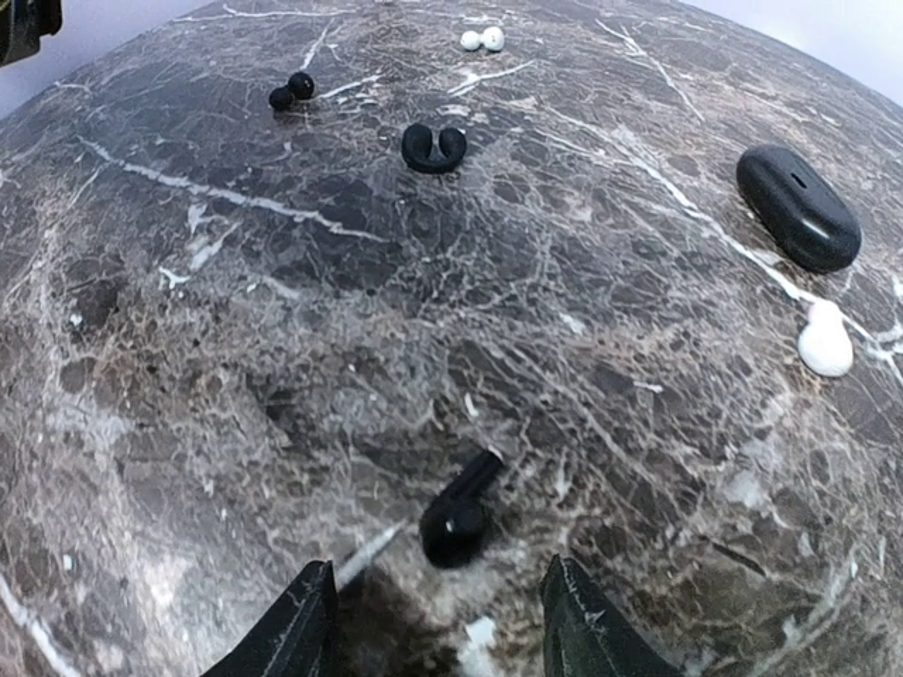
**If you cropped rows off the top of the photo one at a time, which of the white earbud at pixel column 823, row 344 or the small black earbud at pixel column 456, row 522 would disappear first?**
The white earbud

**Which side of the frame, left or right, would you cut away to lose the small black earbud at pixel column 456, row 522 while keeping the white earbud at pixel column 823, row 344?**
Left

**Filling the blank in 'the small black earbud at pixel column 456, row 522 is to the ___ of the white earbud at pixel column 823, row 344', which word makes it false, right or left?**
Right

